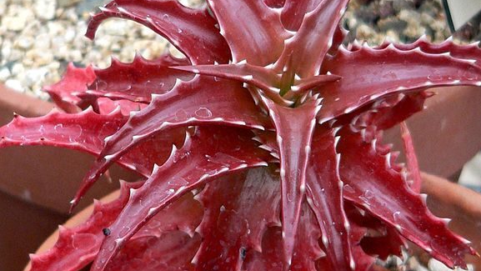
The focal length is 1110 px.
depth to the terracotta pot at (441,203) - 48.7 cm
line length the spiny leaf at (177,116) to the terracotta pot at (441,203) - 15.9 cm
